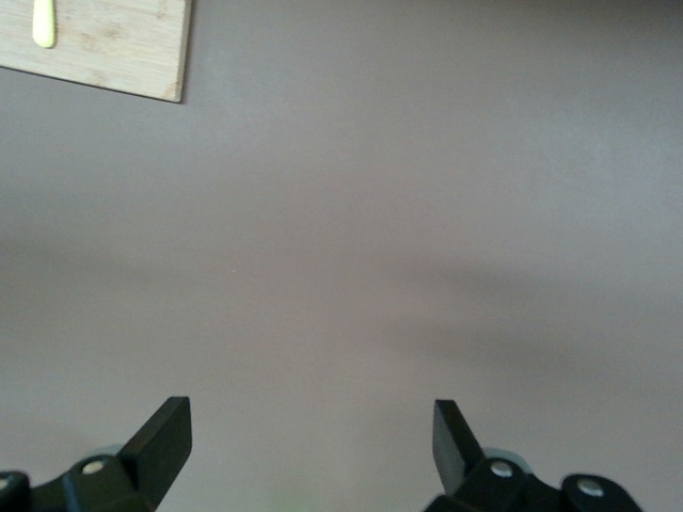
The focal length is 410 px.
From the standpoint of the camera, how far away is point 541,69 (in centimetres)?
49.5

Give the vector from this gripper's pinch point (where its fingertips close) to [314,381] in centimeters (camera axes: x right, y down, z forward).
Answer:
(-3.2, 11.9, 43.3)

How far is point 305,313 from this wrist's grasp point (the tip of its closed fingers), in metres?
0.413

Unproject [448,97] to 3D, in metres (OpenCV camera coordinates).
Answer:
(0.129, -0.197, 0.506)

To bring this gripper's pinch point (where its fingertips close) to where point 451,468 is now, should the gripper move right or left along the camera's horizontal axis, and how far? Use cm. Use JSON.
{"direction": "right", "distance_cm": 4.4}

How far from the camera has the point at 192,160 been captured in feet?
1.753

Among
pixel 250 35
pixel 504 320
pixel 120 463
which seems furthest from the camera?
pixel 504 320

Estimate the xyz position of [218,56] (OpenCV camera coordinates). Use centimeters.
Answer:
(-15.5, -24.9, 50.6)

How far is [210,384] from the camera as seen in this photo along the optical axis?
60.4cm

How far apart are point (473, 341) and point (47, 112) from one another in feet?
2.103

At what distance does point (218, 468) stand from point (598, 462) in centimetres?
57.2

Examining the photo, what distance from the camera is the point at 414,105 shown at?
0.510 metres

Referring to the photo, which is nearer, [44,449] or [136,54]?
[136,54]

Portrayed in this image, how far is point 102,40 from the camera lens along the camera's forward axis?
0.497m

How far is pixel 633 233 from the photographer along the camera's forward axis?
1.743 feet

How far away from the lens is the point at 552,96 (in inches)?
19.71

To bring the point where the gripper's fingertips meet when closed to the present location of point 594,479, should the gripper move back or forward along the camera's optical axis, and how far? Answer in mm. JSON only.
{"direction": "back", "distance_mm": 64}

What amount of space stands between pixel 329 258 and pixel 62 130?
0.385 meters

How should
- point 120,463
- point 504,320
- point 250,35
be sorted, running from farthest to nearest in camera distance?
point 504,320 → point 250,35 → point 120,463

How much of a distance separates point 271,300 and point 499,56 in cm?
42.5

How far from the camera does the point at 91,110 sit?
52.5 cm

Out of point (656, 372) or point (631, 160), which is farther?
point (656, 372)

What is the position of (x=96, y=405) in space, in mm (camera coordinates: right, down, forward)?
(-374, 224, 618)

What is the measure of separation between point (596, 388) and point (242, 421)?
0.513 meters

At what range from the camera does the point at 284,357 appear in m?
0.590

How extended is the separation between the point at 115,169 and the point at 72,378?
0.322 m

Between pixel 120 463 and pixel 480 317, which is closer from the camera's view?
pixel 120 463
